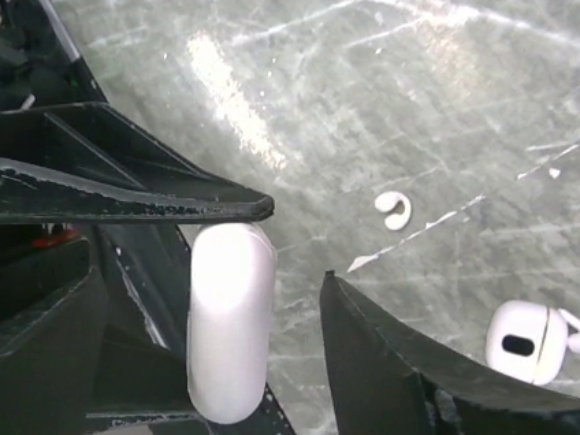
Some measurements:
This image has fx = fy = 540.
**What's the lateral misalignment of the tiny white earbud at (387, 201) relative to the jaws, in centimeters? Use a full sentence.**
To line the gripper up with the tiny white earbud at (387, 201), it needs to move 11.7 centimetres right.

**Forward gap along the approach axis between gripper tips and the tiny white earbud at (387, 201), in centimeters? Use a full sentence.**
Moving straight along its axis, the tool tip reaches the level of the tiny white earbud at (387, 201) after 17.5 centimetres.

